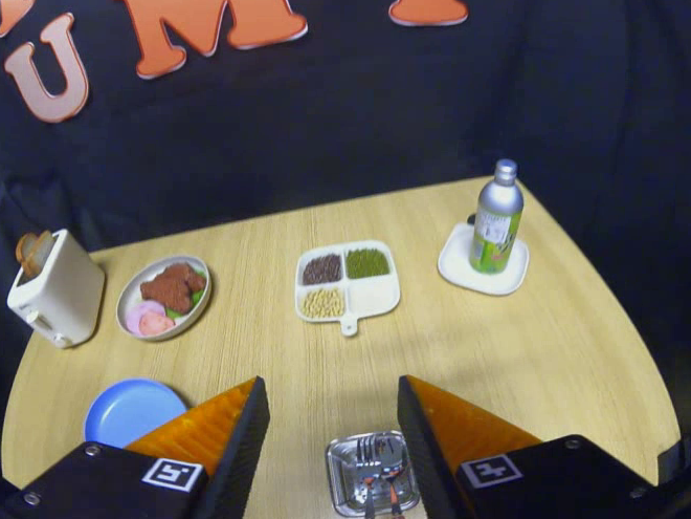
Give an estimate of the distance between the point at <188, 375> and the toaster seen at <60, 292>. approx. 304 mm
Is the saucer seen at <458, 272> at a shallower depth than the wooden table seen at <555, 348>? no
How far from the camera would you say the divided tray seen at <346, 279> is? approx. 534 mm
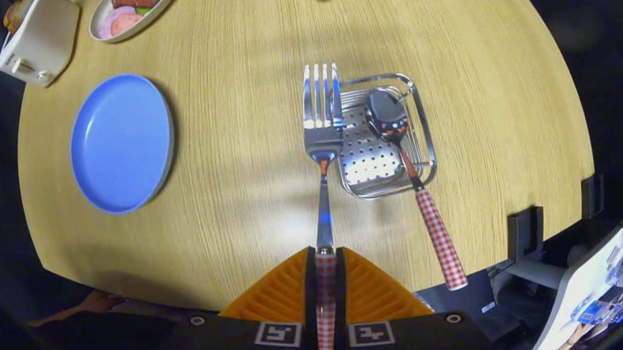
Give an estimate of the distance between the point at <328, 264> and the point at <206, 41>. approx. 349 mm
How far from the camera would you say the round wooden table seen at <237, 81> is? approx. 305 mm
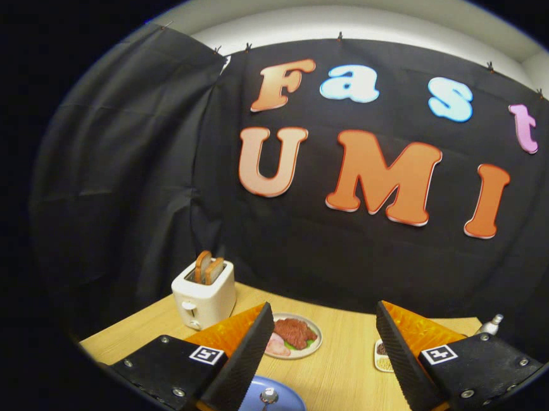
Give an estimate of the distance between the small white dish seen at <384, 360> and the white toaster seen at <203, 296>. approx. 481 mm
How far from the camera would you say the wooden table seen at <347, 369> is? approx. 319 mm
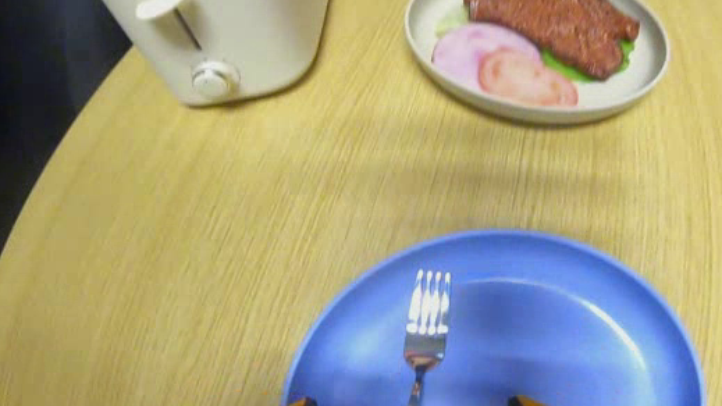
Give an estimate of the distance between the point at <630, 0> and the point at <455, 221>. approx. 279 mm
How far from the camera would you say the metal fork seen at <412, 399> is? approx. 204 mm
